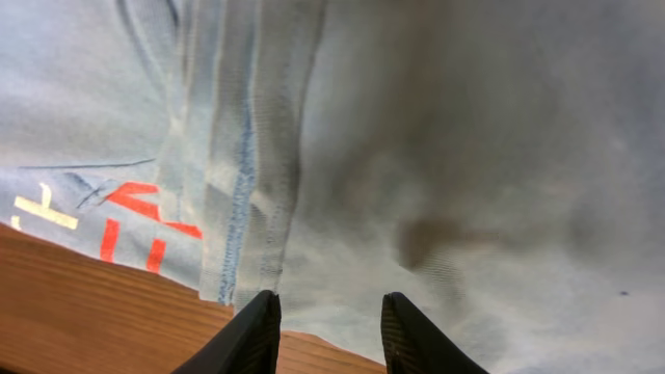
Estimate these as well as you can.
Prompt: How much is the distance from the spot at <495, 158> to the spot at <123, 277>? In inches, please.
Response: 7.7

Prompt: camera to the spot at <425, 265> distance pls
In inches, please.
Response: 5.1

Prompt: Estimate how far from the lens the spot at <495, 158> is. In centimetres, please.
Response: 10.6

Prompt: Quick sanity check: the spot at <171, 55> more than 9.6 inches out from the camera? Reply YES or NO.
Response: NO

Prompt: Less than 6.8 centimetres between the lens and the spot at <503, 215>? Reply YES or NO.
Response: NO

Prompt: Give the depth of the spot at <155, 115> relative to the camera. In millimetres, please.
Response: 120

